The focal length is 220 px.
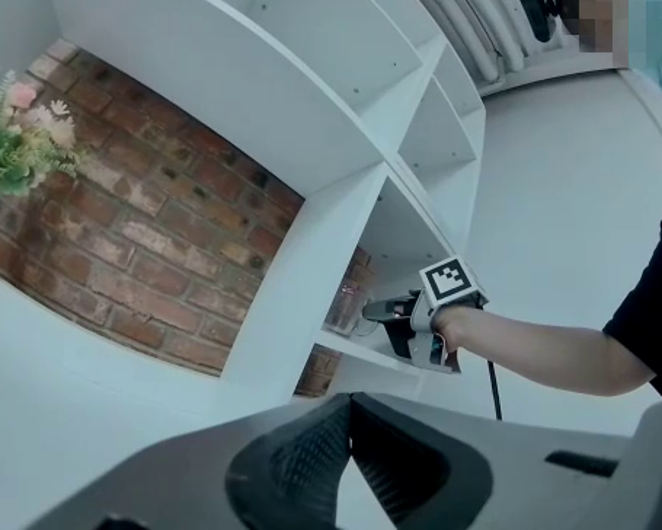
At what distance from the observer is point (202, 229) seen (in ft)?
1.45

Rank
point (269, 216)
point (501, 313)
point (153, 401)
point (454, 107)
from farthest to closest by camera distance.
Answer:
point (454, 107), point (501, 313), point (269, 216), point (153, 401)

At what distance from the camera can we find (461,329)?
0.26 metres

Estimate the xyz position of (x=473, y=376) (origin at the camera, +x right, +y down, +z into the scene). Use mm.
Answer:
(444, 342, 554)

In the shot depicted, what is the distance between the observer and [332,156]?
340 mm

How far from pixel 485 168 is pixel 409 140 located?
2.105 feet

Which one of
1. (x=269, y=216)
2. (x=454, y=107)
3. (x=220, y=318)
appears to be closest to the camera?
(x=220, y=318)

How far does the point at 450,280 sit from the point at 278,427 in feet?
0.94

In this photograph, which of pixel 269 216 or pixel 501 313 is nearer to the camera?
pixel 269 216

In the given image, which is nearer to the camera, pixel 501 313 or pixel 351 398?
pixel 351 398

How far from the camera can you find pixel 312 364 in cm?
59.5

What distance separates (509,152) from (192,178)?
130.1cm

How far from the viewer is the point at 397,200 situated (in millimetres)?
343

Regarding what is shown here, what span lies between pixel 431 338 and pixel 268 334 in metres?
0.23

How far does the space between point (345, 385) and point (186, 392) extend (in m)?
0.35

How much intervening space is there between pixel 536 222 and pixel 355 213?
0.80 metres

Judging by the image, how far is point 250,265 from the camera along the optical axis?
0.50 m

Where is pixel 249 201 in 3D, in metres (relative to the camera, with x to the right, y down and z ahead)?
(-0.190, -0.149, 0.498)

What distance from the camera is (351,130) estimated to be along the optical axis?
27.7 centimetres

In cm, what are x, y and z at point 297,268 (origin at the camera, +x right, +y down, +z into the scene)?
(-5.1, 0.5, 33.4)

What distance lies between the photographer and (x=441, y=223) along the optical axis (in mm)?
391

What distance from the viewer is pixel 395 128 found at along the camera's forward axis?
0.31 metres

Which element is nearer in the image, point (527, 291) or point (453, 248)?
point (453, 248)
